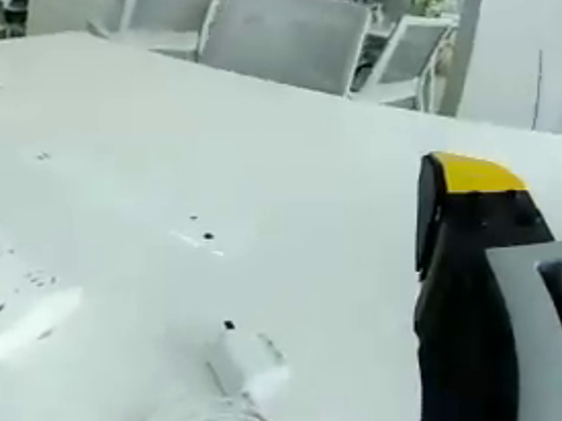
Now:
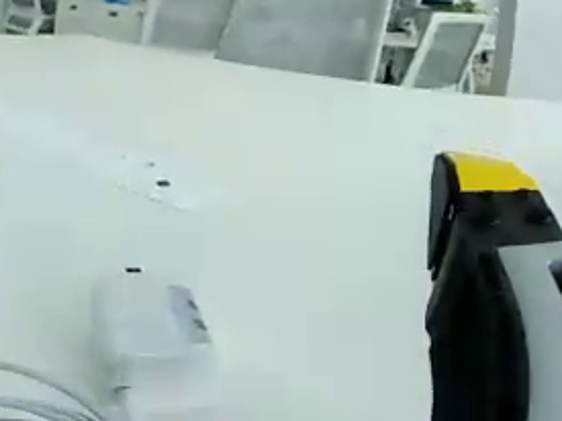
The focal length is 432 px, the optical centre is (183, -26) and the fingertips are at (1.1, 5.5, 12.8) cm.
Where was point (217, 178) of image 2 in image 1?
[244, 218]
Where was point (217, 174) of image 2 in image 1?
[243, 213]
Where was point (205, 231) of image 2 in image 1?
[245, 275]
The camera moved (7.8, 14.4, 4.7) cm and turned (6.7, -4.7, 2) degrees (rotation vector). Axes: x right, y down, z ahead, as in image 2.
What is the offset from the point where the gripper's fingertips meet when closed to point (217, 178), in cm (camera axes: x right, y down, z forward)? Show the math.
Same point in image 1: (244, 218)
Lens distortion: too large to triangulate
Depth ~ 31.2 cm
Right of the camera ~ 2.6 cm
Down from the camera ~ 16.0 cm
From the fingertips = (right, down, depth) - fingertips = (2.6, 16.0, 31.2) - (1.1, 5.5, 12.8) = (1.5, 10.5, 18.4) cm
Is that point where the fingertips would close? no
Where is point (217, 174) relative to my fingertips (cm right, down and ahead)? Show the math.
Same point in image 1: (243, 213)
Lens distortion: too large to triangulate
Depth ~ 32.1 cm
Right of the camera ~ 2.7 cm
Down from the camera ~ 16.1 cm
From the fingertips = (right, down, depth) - fingertips = (2.7, 16.1, 32.1) - (1.1, 5.5, 12.8) = (1.6, 10.6, 19.3) cm
Is that point where the fingertips would close? no
